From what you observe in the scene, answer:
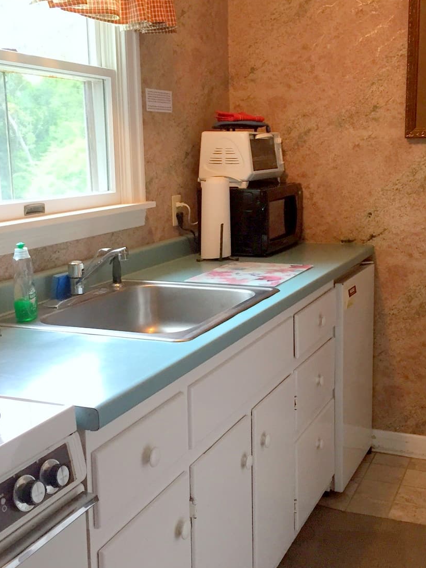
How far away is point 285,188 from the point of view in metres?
2.81

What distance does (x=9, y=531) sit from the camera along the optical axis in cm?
102

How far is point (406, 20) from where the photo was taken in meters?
2.77

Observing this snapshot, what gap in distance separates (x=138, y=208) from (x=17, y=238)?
2.02 feet

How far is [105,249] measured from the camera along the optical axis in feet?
6.95

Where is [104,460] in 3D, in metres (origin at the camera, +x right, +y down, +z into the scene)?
(-0.19, 0.31, 1.23)

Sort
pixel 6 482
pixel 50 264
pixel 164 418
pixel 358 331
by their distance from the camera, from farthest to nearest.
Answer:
pixel 358 331 > pixel 50 264 > pixel 164 418 > pixel 6 482

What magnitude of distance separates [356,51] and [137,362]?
1.99 metres

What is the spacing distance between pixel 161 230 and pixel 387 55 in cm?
118

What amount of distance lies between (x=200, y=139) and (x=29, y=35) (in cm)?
99

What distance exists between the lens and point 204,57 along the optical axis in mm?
2908

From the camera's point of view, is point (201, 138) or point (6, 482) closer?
point (6, 482)

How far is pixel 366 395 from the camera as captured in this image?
2.97 m

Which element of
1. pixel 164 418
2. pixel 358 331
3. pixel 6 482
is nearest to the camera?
pixel 6 482

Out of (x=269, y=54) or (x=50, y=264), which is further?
(x=269, y=54)

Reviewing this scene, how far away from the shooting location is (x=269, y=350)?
1953 millimetres

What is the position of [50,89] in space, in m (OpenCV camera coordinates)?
(-0.50, -0.60, 2.17)

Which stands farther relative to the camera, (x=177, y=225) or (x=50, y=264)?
(x=177, y=225)

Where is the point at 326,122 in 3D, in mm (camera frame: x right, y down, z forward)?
(490, -698, 2980)

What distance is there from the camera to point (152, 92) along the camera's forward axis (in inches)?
101

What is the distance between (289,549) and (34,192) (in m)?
1.45

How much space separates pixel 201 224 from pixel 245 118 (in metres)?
0.49

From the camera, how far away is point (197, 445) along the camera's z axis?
1572 millimetres
